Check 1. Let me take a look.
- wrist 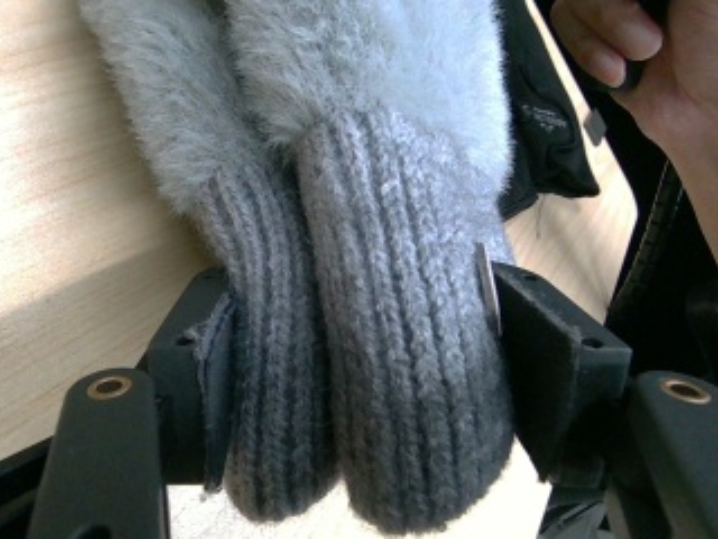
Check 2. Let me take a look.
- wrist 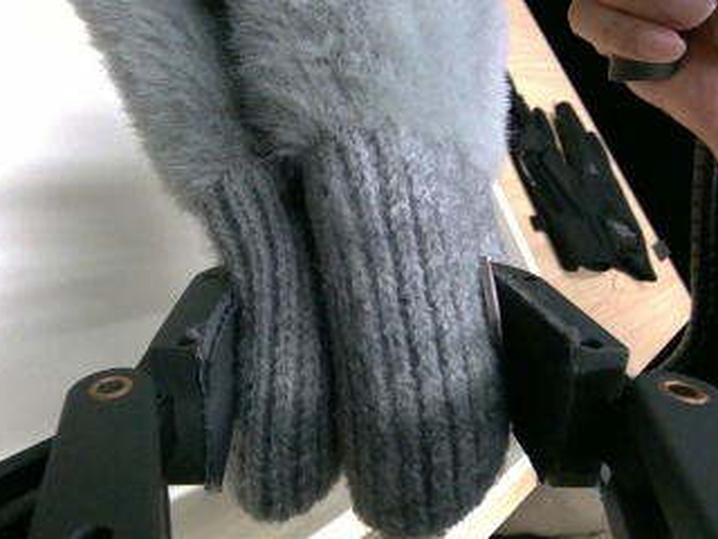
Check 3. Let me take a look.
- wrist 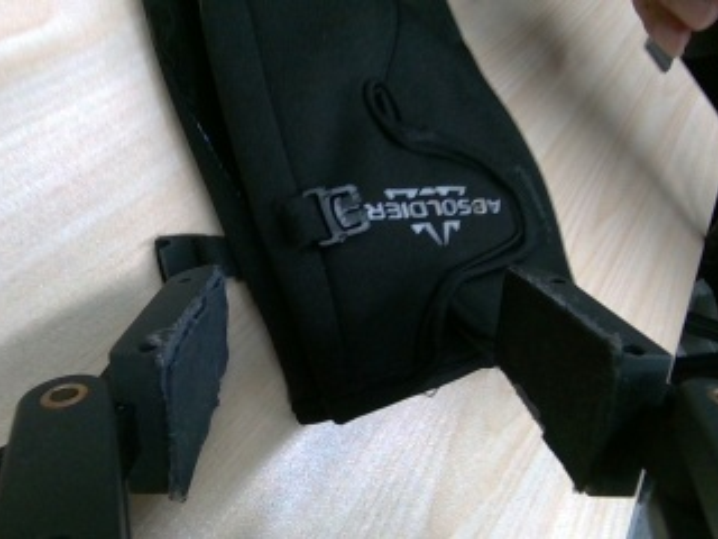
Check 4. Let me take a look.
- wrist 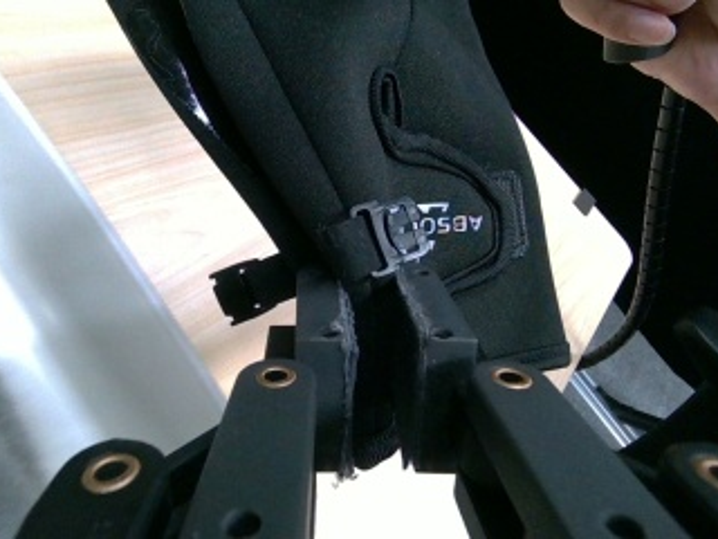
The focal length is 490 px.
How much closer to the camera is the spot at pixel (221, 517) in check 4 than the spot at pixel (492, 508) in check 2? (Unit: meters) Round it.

0.22

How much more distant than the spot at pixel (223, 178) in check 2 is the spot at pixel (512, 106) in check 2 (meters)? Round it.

0.39

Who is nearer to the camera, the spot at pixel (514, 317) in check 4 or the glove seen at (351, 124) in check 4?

glove seen at (351, 124) in check 4

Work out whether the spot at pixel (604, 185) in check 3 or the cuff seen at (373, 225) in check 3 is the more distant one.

spot at pixel (604, 185) in check 3

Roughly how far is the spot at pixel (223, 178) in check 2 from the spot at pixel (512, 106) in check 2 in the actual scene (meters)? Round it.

0.45

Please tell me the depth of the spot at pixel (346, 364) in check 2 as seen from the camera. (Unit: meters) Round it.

0.08

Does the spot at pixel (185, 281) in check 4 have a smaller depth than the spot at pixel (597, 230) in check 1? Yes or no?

Yes

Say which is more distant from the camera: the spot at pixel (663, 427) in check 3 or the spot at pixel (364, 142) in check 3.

spot at pixel (364, 142) in check 3

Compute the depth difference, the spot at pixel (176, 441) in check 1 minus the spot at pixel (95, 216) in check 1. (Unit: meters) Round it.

-0.04

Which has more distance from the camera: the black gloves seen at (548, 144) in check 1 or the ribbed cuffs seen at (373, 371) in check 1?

black gloves

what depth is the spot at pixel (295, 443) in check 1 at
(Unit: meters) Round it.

0.08

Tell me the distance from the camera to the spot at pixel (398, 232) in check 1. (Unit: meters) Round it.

0.08

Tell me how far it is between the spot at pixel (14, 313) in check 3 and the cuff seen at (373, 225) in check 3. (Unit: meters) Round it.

0.08

